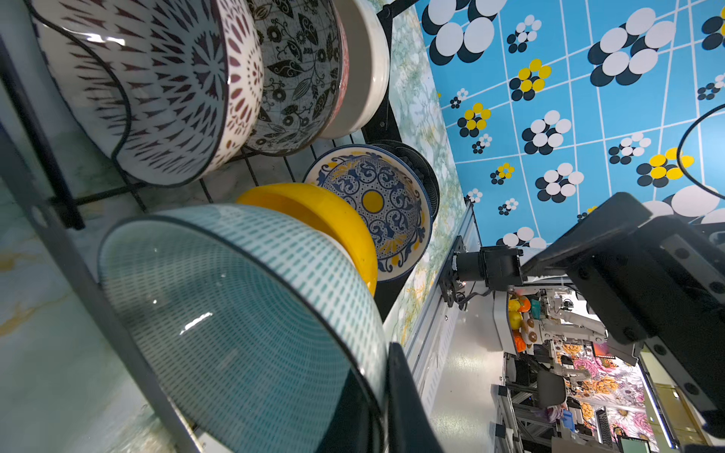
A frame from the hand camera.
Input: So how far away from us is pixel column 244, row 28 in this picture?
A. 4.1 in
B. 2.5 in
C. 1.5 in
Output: A
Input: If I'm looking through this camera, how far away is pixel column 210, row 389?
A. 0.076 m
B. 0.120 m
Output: B
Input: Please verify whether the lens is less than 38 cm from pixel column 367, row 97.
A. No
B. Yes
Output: B
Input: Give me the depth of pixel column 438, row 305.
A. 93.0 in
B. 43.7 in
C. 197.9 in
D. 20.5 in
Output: D
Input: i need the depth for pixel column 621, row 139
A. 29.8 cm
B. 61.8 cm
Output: B
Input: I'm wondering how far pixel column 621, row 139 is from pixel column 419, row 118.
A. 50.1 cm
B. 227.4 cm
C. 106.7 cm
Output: A
